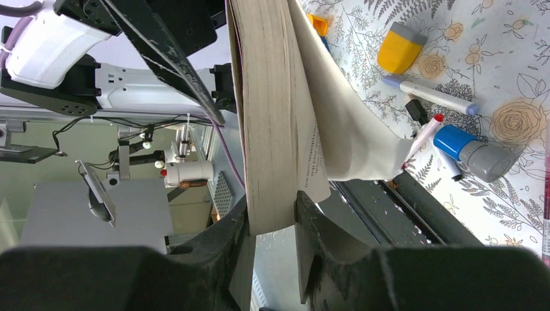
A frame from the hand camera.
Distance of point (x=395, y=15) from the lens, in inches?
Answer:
Roughly 14.1 in
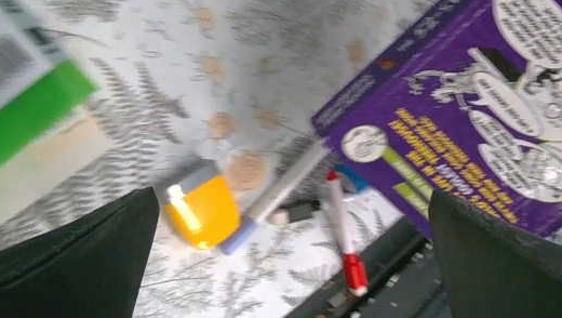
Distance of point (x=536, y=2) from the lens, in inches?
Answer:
Roughly 8.0 in
